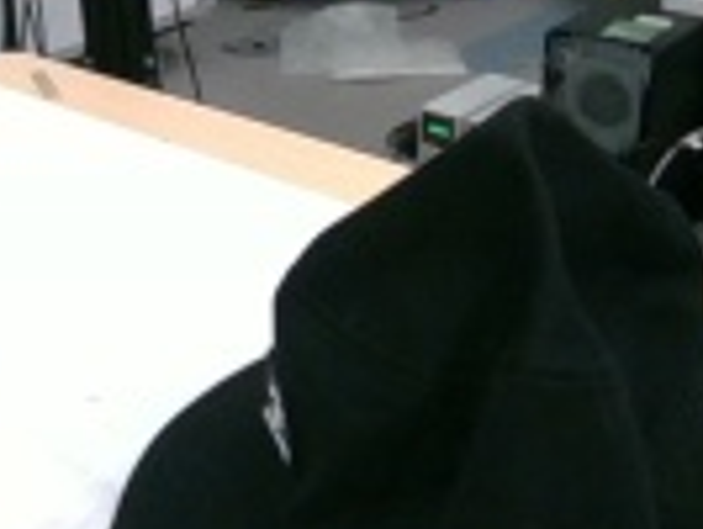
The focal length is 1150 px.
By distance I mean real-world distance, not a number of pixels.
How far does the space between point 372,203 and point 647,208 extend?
0.085 m

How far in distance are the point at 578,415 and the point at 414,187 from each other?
8.4 cm

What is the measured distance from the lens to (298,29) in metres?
2.941

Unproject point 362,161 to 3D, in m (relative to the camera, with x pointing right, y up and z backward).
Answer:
(0.004, 0.063, -0.715)

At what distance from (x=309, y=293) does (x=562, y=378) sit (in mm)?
91

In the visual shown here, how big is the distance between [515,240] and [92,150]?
1.493 ft

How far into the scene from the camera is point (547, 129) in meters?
0.341

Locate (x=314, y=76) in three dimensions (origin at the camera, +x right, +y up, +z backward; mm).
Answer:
(-92, 435, -2688)

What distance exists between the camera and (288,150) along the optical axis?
0.725m

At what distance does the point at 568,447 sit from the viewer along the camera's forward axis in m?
0.284

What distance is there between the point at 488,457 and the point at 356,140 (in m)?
2.105

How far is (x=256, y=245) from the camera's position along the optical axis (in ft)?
1.986

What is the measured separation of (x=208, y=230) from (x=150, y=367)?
0.130m

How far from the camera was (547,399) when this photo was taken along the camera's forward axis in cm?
28.3

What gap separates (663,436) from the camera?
0.362m

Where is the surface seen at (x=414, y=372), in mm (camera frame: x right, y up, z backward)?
(16, -29, -325)

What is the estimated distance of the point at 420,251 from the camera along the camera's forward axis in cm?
33.2

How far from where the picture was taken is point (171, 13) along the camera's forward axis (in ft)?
9.007
